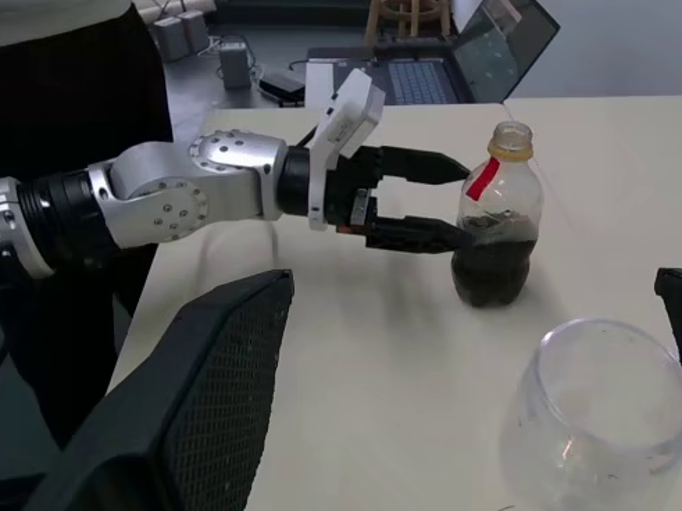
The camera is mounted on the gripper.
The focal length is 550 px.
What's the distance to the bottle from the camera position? 39.3 cm
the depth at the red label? 39.2 cm
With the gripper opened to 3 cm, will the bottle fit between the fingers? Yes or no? No
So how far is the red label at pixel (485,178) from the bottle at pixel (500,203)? 2.1 cm
